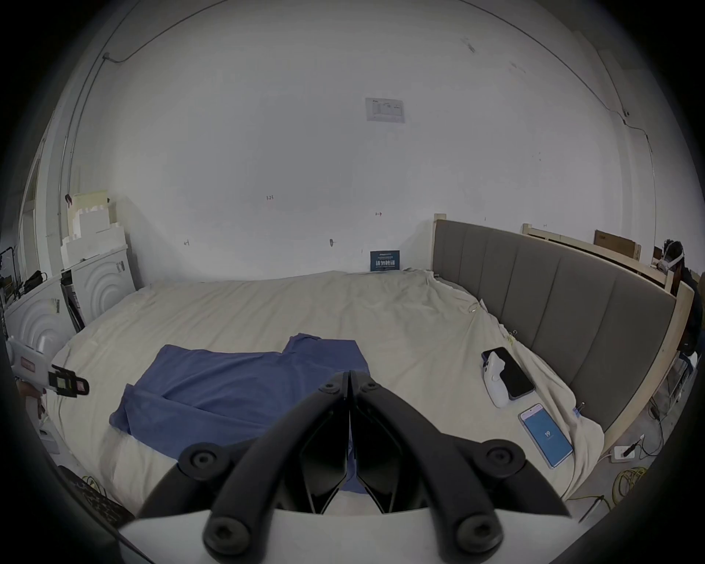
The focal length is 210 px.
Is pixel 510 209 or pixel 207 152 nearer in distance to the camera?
pixel 207 152

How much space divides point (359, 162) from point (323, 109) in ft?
1.278

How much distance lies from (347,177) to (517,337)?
1058mm

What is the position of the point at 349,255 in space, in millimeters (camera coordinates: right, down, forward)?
(-18, -155, 1193)

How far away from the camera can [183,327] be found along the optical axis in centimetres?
59.5

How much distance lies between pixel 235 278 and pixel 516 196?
1.995 metres

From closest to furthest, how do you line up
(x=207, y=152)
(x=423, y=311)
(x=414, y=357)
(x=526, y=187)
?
(x=414, y=357), (x=423, y=311), (x=207, y=152), (x=526, y=187)

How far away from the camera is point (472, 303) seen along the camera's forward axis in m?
0.668

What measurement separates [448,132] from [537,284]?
1079mm

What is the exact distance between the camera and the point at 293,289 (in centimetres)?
95.7

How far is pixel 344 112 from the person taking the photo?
2.980 ft

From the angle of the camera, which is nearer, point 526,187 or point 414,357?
point 414,357

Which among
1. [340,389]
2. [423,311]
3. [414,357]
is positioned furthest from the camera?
[423,311]

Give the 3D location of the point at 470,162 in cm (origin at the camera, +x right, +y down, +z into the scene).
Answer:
(73.5, -74.8, 103.0)

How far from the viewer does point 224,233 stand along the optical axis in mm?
1087

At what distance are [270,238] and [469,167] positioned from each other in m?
1.289

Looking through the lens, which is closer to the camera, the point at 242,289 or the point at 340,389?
the point at 340,389

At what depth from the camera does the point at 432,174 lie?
3.462 feet

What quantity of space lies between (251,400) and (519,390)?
1.917ft

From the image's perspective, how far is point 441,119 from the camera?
93.1 centimetres

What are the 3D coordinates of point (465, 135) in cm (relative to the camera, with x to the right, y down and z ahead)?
(70.3, -92.0, 96.6)

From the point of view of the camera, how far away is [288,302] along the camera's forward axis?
822 millimetres

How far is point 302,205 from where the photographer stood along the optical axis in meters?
1.080
